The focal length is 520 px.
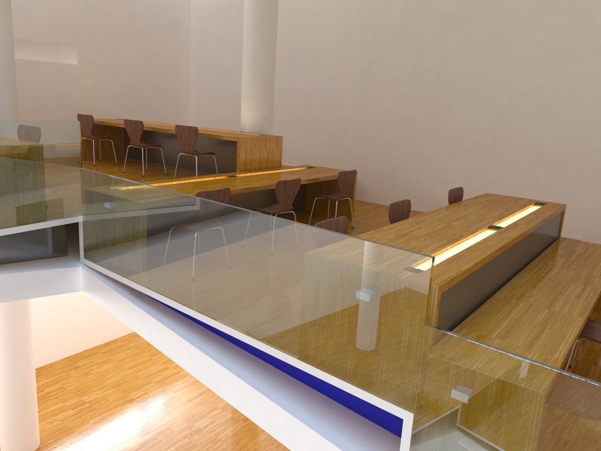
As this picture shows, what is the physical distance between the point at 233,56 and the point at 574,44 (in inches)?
209

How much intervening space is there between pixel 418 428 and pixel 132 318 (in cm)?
237

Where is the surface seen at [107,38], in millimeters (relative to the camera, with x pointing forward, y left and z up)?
(8200, 3037, 2945)

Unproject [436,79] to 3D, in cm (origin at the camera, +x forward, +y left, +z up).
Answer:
(692, -181, 194)

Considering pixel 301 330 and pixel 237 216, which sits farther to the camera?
pixel 237 216

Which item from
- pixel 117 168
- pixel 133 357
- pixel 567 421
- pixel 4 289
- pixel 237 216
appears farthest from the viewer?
pixel 133 357

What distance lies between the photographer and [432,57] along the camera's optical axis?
691 cm

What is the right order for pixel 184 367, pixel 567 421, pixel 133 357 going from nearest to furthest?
pixel 567 421, pixel 184 367, pixel 133 357

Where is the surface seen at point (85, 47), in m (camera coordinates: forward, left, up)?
(7.93, 3.28, 2.71)

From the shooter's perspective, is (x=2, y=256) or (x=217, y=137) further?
(x=217, y=137)

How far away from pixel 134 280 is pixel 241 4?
6253 millimetres

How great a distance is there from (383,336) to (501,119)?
16.0 feet

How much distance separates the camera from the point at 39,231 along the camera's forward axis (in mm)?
4319

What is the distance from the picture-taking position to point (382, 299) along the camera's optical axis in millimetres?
2489

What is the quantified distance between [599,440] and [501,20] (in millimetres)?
5652

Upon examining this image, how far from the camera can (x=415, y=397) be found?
2444 mm

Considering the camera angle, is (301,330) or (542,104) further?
(542,104)

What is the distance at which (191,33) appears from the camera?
9462 millimetres

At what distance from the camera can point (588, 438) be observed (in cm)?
196

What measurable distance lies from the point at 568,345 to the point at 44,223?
371 centimetres

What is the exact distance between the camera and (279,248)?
2.89 metres

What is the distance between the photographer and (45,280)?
4.14m

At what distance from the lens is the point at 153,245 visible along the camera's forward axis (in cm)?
371
